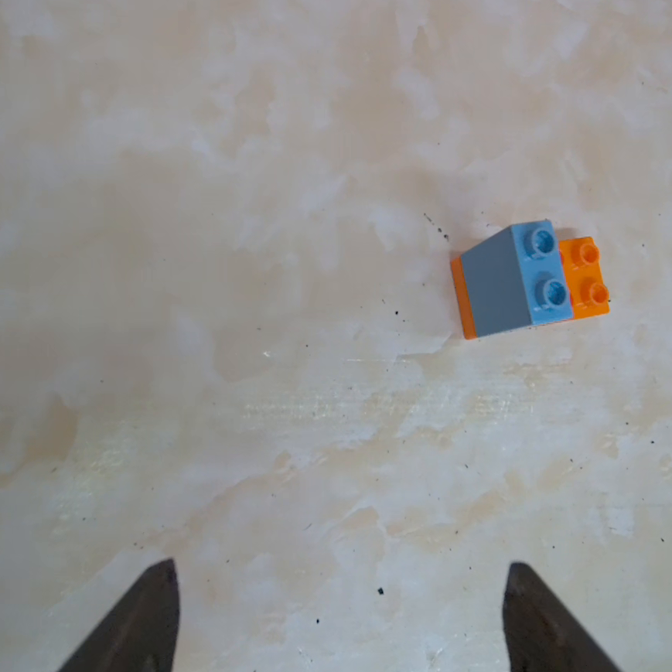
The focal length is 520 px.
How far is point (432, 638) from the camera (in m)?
0.189
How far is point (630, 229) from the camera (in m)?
0.241
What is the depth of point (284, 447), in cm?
18.9
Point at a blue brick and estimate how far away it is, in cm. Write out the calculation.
Pixel: (513, 267)
Endpoints: (505, 229), (524, 326)
Span in the image = √((524 − 505)² + (326 − 229)²) = 99 px
Real span ≈ 3.1 cm
Distance = focal length × real span ÷ span in the image = 520 × 3.1 ÷ 99 = 16.3 cm
